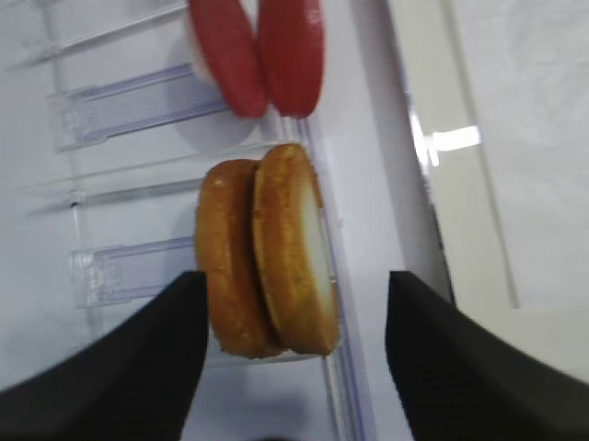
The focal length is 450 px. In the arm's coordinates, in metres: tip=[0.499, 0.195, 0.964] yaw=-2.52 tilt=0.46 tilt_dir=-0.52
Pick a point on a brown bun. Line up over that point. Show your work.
Brown bun: at (289, 239)
Going straight down, the gripper lands at: (328, 273)
Error right in the picture ≈ -0.012 m
Error up in the picture ≈ 0.015 m
Picture right, in the arm's axes = (cos(yaw), sin(yaw)) = (cos(-2.52), sin(-2.52)) = (-0.813, -0.582)
Picture up, in the arm's axes = (-sin(yaw), cos(yaw)) = (0.582, -0.813)
Move = error right × picture right + error up × picture up = -0.012 × (-0.813, -0.582) + 0.015 × (0.582, -0.813) = (0.018, -0.005) m
New position = tip + move = (0.499, 0.195) + (0.018, -0.005) = (0.517, 0.190) m
Length of the move = √(0.018² + (-0.005)²) = 0.019 m
Lined up before the move (within 0.02 m)? 0.019 < 0.02, so yes
